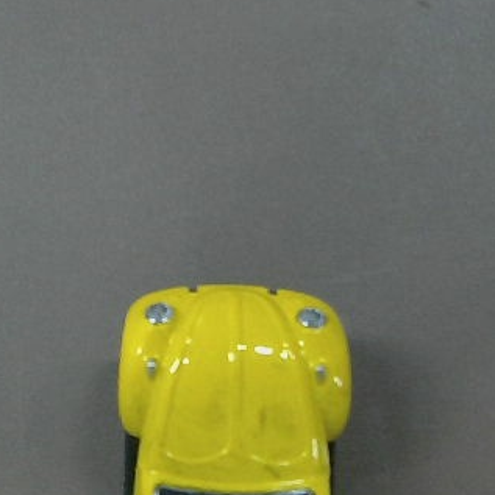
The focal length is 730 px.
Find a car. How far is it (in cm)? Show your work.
Location: (233, 375)
Edge pixels: (119, 411), (348, 411)
Size in the image = 348 - 119 = 229 px
Actual size ≈ 4.4 cm
Depth = focal length × actual size / size in the image = 730 × 4.4 / 229 = 14.0 cm
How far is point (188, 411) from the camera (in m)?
0.131
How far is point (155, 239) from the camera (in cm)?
19.4
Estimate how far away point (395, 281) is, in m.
0.188
